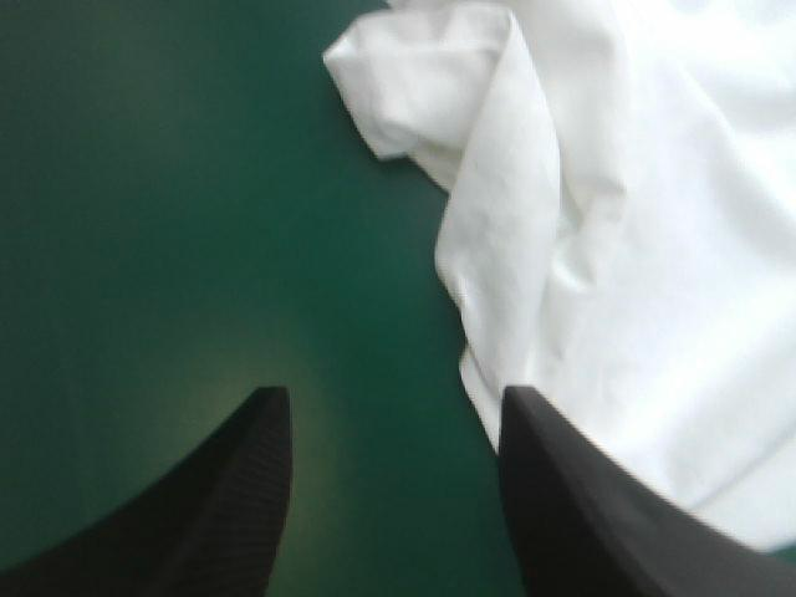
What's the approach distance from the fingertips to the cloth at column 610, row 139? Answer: The cloth at column 610, row 139 is 104 millimeters ahead.
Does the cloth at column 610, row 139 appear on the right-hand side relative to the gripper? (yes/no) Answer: yes
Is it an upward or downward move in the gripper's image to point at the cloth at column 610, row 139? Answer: Up, in the image.
